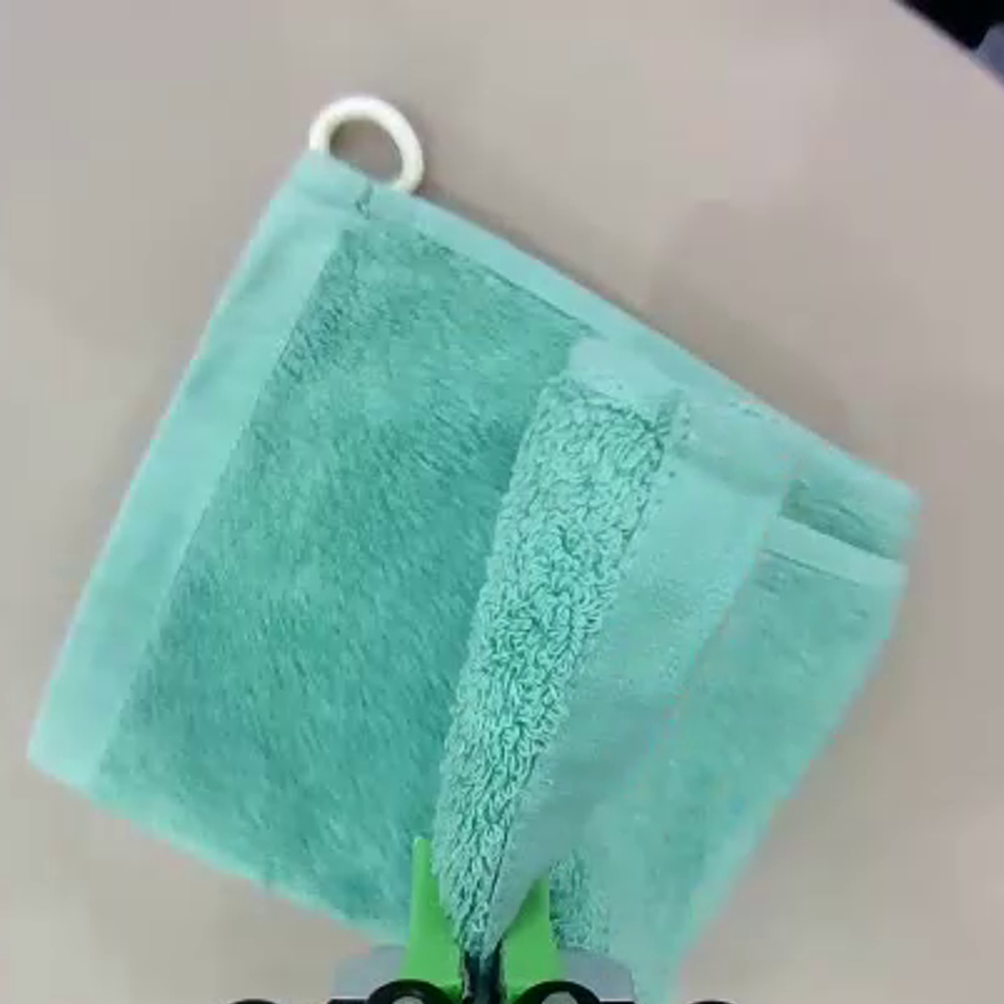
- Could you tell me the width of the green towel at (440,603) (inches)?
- 7.3 in, roughly.
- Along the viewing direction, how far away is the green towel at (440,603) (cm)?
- Its depth is about 20.8 cm.
